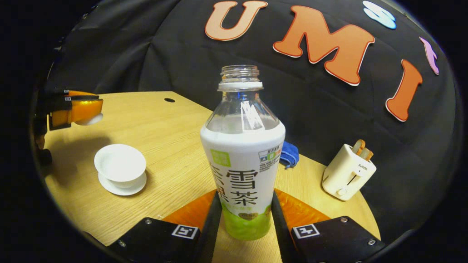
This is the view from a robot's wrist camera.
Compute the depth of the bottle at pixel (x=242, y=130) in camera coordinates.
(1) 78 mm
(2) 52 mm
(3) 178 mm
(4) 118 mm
(1)
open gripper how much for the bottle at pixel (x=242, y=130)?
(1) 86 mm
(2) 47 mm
(2)
